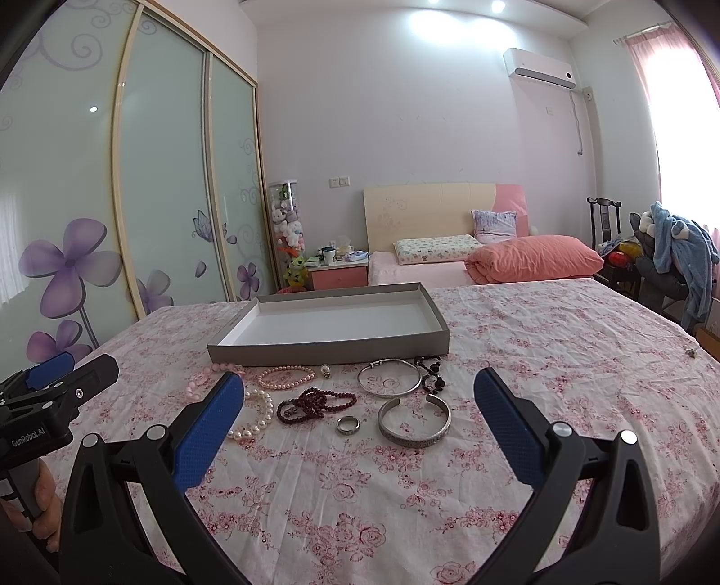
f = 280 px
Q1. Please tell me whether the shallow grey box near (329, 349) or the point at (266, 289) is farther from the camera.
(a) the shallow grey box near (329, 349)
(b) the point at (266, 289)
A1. (b)

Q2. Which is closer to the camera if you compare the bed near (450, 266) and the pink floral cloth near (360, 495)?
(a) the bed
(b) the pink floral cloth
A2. (b)

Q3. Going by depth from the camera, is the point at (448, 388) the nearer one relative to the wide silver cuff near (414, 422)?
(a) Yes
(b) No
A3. (b)

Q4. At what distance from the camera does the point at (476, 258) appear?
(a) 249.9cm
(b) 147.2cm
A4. (b)

